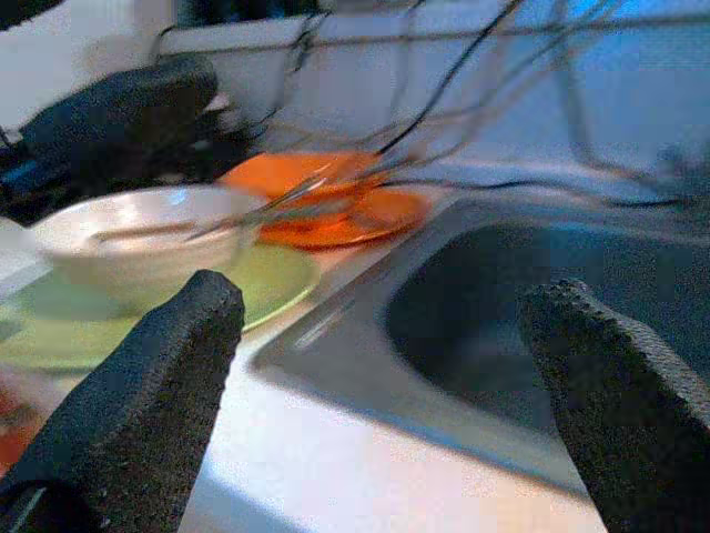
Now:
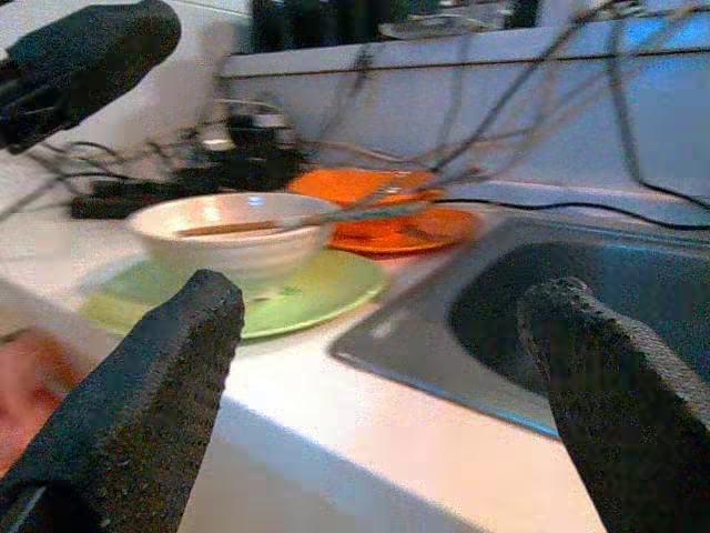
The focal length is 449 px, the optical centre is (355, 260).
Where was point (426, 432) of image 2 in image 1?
[342, 461]
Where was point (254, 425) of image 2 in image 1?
hidden
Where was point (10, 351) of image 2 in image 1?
out of view
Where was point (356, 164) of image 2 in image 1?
[303, 147]
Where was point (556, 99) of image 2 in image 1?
[504, 74]
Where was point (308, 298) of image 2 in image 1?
hidden
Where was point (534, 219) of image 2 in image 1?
[484, 200]
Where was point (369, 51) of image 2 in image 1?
[314, 24]
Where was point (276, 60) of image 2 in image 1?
[215, 35]
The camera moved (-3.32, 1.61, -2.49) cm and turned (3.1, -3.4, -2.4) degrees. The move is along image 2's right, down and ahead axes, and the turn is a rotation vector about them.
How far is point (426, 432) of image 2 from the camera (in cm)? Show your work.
Match in image 1: (342, 461)
Lens distortion: small
With the camera's turn undone = (342, 461) rotated by (-3.1, 3.4, 2.4) degrees = (360, 491)
Parallax in x = 360 - 426 = -66 px
Pixels from centre = 360 - 355 = 5 px
Depth = (focal length * move right - pixels from centre * move ahead) / parallax = (449 * (-3.32) - 5 * (-2.49)) / (-66) = (-1490.68 - (-12.45)) / (-66) = -1478.23 / (-66) = 22.4 cm
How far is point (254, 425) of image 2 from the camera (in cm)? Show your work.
Match in image 1: hidden, so can't triangulate
Depth ≈ 24.2 cm
